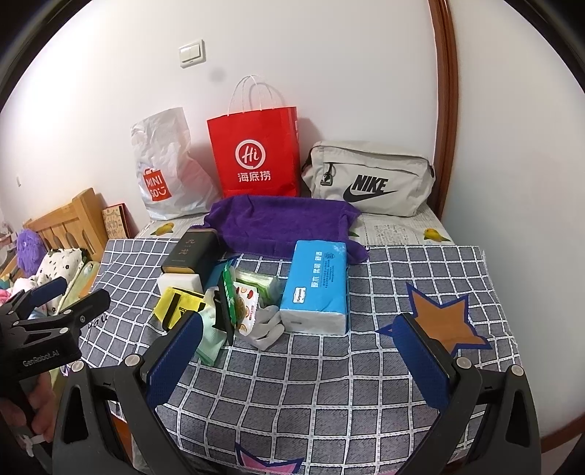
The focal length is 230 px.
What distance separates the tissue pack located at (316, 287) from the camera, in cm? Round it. About 31 cm
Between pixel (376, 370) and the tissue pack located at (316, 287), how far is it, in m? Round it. About 0.14 m
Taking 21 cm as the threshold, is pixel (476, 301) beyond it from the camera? Yes
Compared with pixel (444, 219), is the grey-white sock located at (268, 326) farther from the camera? No
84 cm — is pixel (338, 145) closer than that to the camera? Yes
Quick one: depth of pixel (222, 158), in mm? About 577 mm
